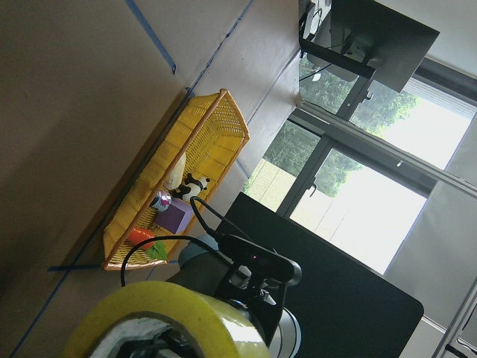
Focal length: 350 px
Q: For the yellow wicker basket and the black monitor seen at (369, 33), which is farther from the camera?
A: black monitor
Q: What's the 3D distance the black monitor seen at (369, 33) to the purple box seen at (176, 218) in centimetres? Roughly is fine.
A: 82
